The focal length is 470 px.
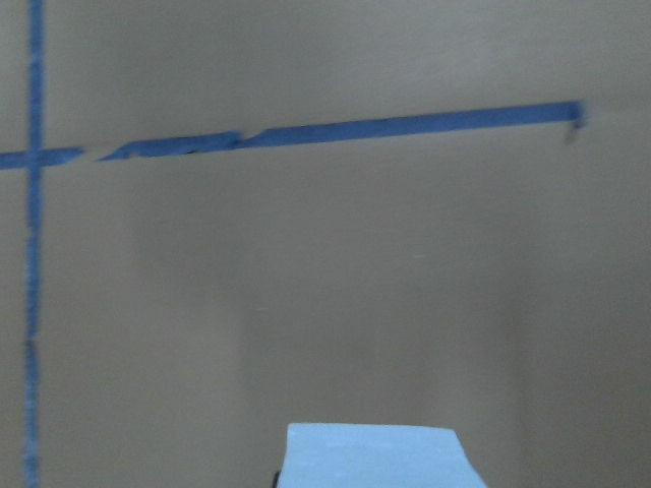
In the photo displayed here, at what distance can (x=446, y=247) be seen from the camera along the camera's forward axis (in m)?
0.250

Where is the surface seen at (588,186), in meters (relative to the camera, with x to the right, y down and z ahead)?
(0.135, -0.029, 0.243)

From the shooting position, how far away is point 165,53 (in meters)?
0.274

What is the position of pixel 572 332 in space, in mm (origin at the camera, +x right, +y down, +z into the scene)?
(126, 46, 241)

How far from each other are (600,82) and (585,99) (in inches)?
0.45

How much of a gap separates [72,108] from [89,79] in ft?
0.064

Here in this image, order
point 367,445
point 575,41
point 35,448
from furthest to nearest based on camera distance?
1. point 35,448
2. point 575,41
3. point 367,445

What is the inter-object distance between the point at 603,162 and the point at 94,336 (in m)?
0.295

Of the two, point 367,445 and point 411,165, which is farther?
point 411,165

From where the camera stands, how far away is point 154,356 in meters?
0.267

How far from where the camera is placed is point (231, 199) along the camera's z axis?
265 mm

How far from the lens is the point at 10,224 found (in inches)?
11.06

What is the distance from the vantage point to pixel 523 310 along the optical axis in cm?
24.4

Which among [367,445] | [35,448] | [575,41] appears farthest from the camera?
[35,448]

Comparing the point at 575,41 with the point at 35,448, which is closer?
the point at 575,41

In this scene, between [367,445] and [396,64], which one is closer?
[367,445]

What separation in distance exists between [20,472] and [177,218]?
6.94 inches

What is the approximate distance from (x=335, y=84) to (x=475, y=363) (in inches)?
6.63

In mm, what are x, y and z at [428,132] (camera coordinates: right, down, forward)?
(55, -59, 254)

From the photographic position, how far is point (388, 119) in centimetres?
25.7

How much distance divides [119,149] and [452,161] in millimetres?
190

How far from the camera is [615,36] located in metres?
0.244

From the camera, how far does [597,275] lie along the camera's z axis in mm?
241
